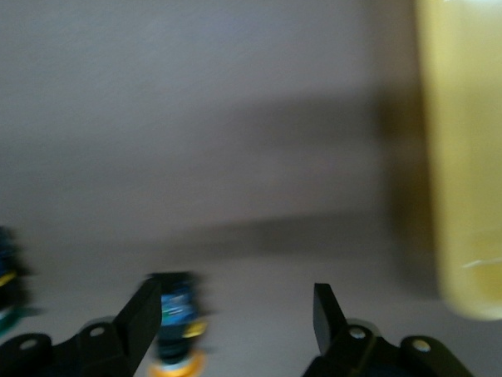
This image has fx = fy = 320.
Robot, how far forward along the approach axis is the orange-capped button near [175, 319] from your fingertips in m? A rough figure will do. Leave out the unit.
0.05
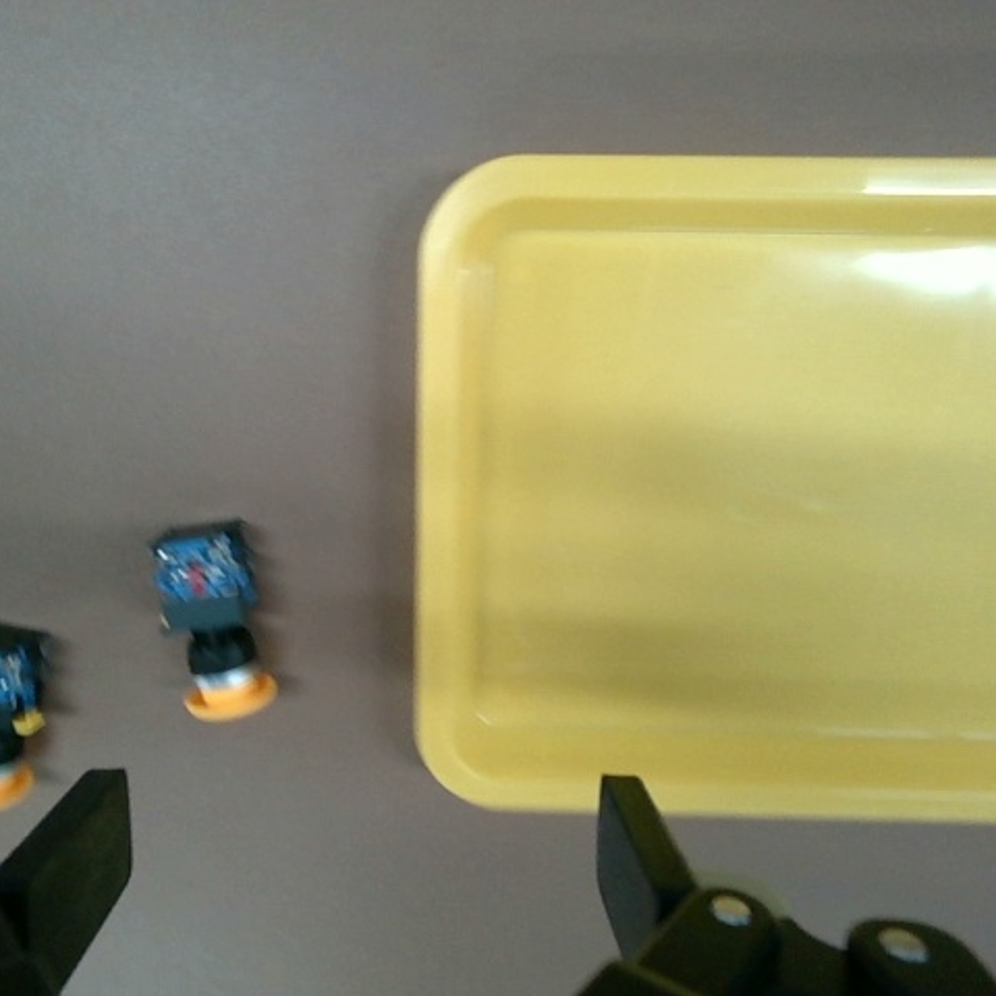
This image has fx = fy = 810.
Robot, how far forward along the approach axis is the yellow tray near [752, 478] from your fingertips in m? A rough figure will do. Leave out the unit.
0.18
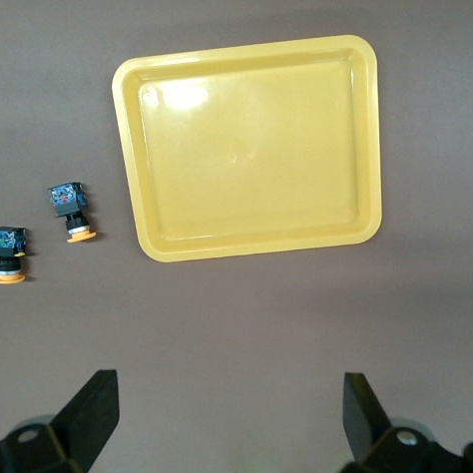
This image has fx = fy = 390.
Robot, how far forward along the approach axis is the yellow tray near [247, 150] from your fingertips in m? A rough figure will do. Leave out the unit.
0.38
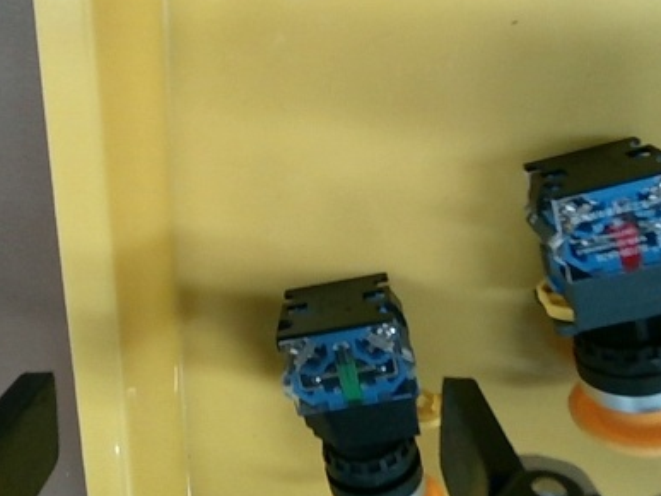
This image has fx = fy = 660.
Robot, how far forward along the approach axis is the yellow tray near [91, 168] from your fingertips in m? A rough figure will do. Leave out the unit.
0.01
